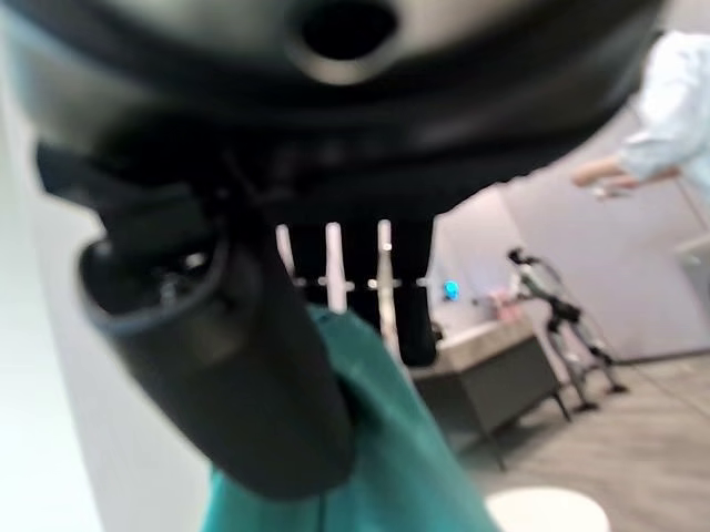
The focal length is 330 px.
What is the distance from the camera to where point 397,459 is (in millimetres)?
85

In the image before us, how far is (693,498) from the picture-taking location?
0.97m

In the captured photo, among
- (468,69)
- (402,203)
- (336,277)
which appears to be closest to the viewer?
(468,69)

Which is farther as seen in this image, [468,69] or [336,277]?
[336,277]

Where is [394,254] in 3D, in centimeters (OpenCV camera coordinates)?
(1.6, -0.9, 12.8)

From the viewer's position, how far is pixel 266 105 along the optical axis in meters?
0.04

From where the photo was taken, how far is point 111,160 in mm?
52

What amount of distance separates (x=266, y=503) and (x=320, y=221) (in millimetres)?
74

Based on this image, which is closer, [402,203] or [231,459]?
[231,459]

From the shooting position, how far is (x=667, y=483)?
1.07 metres

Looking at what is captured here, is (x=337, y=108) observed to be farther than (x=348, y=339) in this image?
No

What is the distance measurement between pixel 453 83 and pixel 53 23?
48 millimetres

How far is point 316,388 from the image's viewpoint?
66mm

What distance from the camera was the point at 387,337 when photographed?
0.13 metres

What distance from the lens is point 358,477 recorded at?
8.6 centimetres

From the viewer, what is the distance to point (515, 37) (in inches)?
1.59

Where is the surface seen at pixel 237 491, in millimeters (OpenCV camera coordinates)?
(-29, 53, 82)

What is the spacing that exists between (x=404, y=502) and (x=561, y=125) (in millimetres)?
89

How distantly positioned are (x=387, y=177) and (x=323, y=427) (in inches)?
2.02

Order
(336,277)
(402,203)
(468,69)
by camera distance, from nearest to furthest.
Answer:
(468,69) → (402,203) → (336,277)

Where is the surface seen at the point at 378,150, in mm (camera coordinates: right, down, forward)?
(4, -20, 53)

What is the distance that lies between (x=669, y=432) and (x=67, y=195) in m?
1.91
